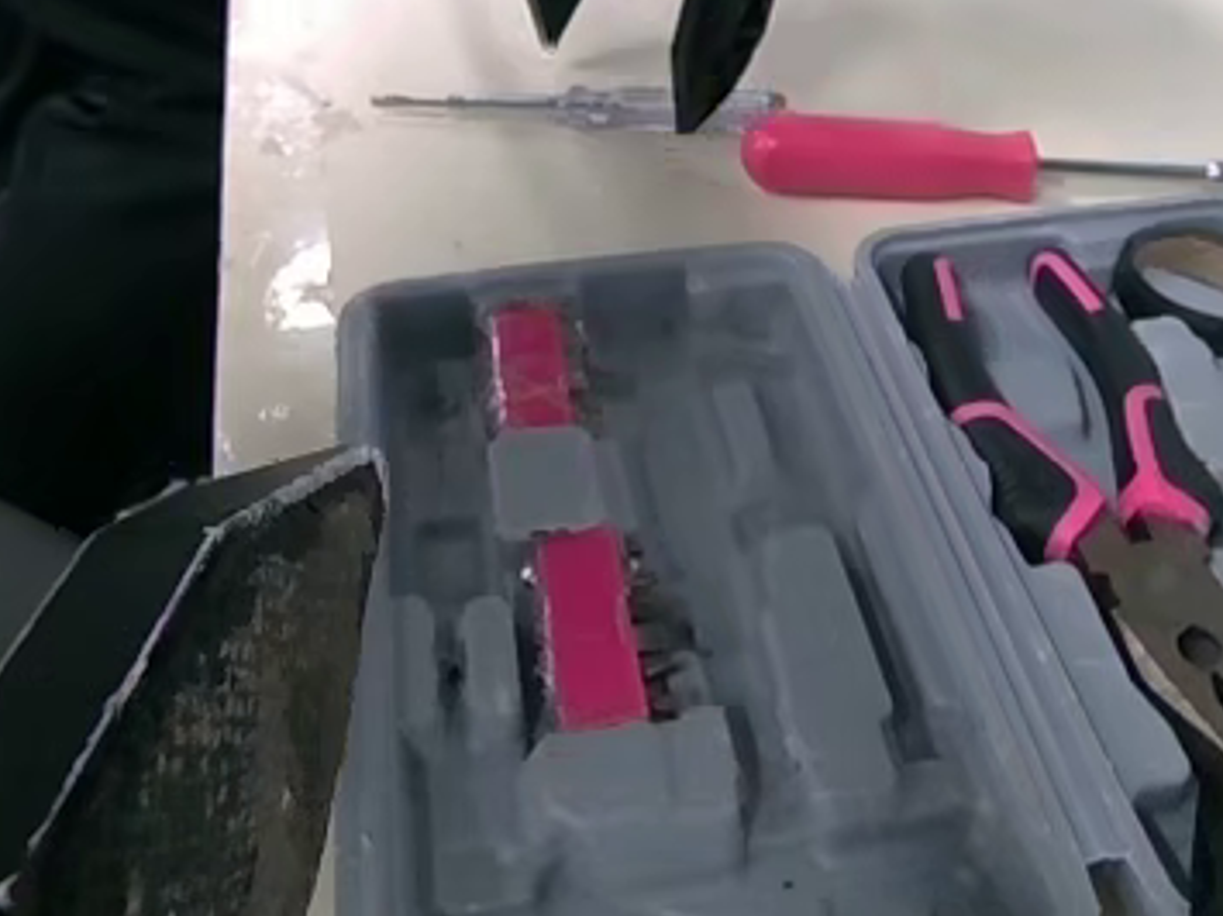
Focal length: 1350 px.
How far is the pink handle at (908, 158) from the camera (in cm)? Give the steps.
Real size ≈ 8.2 cm
Endpoints: (742, 152), (1034, 164)
Apparent size = √((1034 − 742)² + (164 − 152)²) = 292 px
Depth = focal length × real size / apparent size = 1350 × 8.2 / 292 = 37.9 cm
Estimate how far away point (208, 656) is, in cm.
6.9
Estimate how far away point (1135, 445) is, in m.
0.287
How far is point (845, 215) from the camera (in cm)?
38.0
